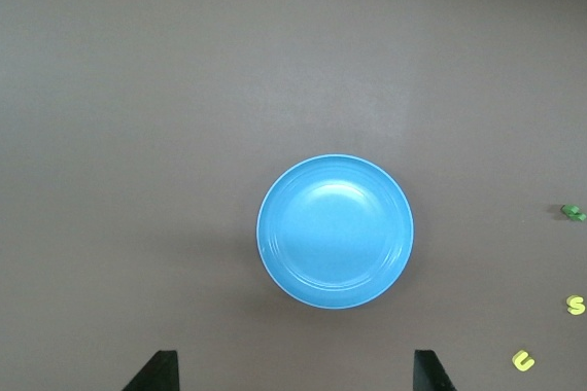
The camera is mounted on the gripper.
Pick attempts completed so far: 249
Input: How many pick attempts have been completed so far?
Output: 249 pick attempts
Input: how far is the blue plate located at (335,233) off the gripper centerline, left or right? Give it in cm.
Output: right 2.6 centimeters
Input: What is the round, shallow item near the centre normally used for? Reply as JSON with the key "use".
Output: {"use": "serving or holding food"}
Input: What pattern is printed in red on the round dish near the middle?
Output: There is no red pattern on the dish; it is plain blue.
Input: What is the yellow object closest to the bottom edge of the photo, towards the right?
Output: A yellow letter U
